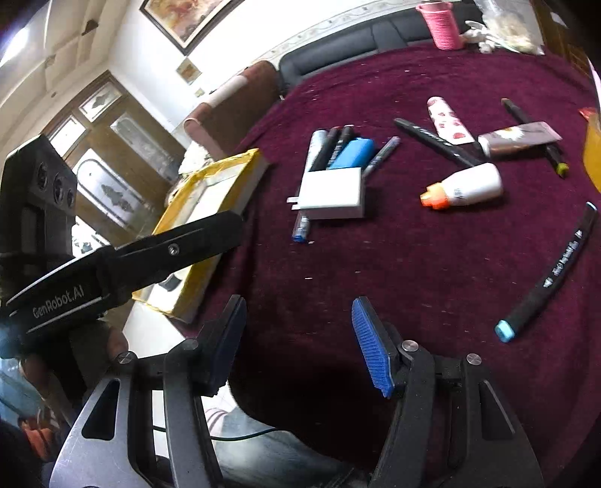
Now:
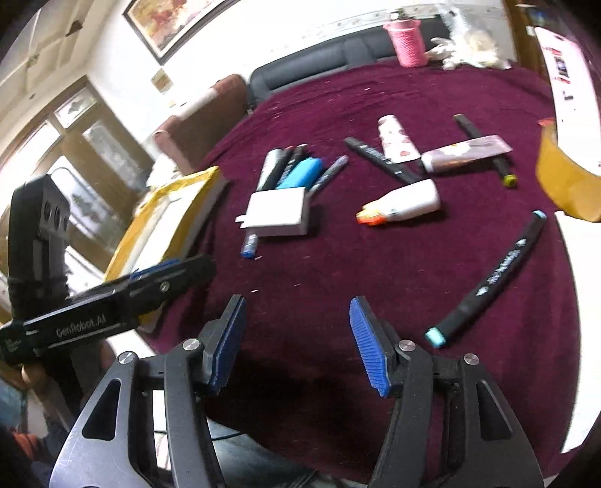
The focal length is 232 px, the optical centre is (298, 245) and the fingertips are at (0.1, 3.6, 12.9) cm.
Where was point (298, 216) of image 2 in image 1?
[356, 197]
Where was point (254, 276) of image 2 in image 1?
[308, 262]
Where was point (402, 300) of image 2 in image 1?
[470, 290]
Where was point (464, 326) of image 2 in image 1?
[531, 319]
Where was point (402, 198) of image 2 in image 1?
[465, 181]
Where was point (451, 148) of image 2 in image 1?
[505, 132]
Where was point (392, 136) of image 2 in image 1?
[444, 117]
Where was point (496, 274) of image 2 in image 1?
[559, 266]
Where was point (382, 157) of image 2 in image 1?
[438, 138]
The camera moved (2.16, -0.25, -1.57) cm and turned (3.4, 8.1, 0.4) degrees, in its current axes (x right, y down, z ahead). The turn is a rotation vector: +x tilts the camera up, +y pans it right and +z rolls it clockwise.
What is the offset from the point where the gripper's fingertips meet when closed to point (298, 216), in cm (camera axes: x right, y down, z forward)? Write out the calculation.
Same point in image 1: (356, 197)
Lens distortion: too large to triangulate
Depth: about 21.1 cm
Right of the camera = (x - centre x) * depth / focal length = (298 - 298) * 21.1 / 232 = 0.0 cm
Down from the camera = (y - centre y) * depth / focal length = (216 - 245) * 21.1 / 232 = -2.6 cm
From the fingertips = (right, down, depth) - fingertips = (0.0, -2.6, 21.1) - (0.1, 3.6, 12.9) = (-0.1, -6.2, 8.2) cm
Between the fingers? no
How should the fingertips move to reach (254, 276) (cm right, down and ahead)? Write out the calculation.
Same point in image 1: (308, 262)
Lens distortion: small
With the camera's turn undone = (308, 262) rotated by (-3.4, -8.1, -0.4) degrees = (275, 276)
Parallax in x = 275 - 254 = 21 px
Pixels from centre = 275 - 298 = -23 px
Depth = (focal length * move right - pixels from centre * move ahead) / parallax = (232 * 2.16 - (-23) * (-1.57)) / 21 = (501.12 - 36.11) / 21 = 465.01 / 21 = 22.1 cm
Right of the camera = (x - centre x) * depth / focal length = (254 - 298) * 22.1 / 232 = -4.2 cm
Down from the camera = (y - centre y) * depth / focal length = (276 - 245) * 22.1 / 232 = 3.0 cm
From the fingertips = (right, down, depth) - fingertips = (-4.2, 3.0, 22.1) - (0.1, 3.6, 12.9) = (-4.3, -0.6, 9.2) cm
Between the fingers? no
